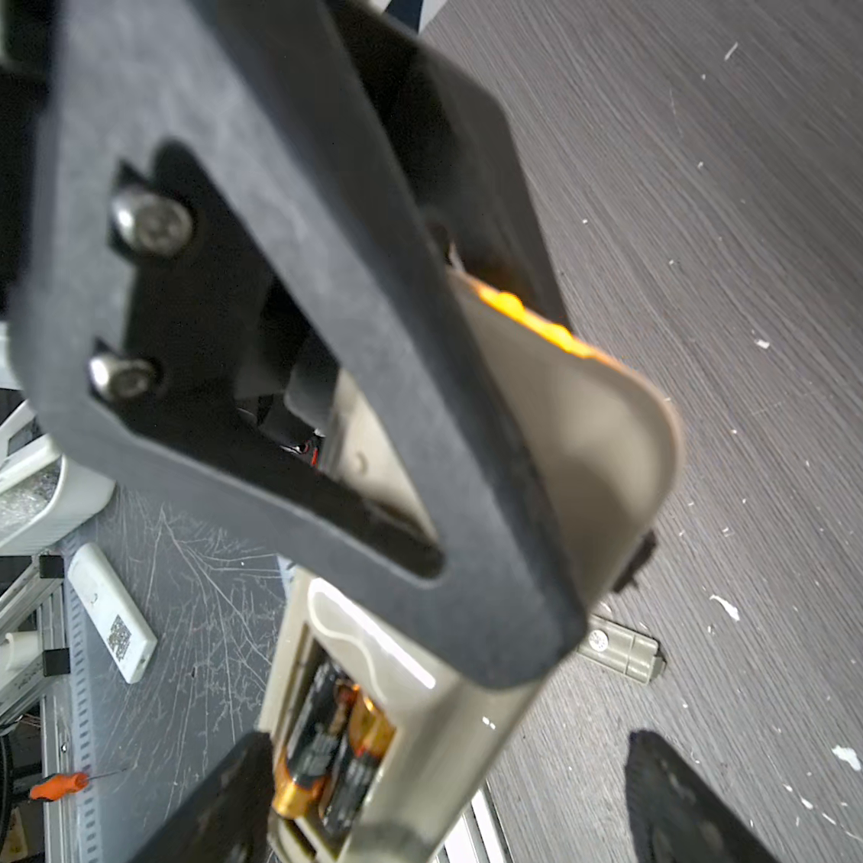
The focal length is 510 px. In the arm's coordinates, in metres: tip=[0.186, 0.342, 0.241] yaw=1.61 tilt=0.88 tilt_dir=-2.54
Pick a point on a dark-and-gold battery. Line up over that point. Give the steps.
Dark-and-gold battery: at (320, 723)
Going straight down, the gripper lands at: (446, 757)
Offset right in the image ≈ -0.021 m
Offset up in the image ≈ 0.005 m
Image right, in the arm's axes = (cos(yaw), sin(yaw)) = (cos(1.61), sin(1.61)) = (-0.039, 0.999)
Image up, in the arm's axes = (-sin(yaw), cos(yaw)) = (-0.999, -0.039)
Move = offset right * image right + offset up * image up = -0.021 * (-0.039, 0.999) + 0.005 * (-0.999, -0.039) = (-0.004, -0.021) m
New position = tip + move = (0.186, 0.342) + (-0.004, -0.021) = (0.182, 0.321) m
Distance to move = sqrt((-0.004)^2 + (-0.021)^2) = 0.021 m
Lined up before moving (within 0.02 m)? 0.021 >= 0.02, so no
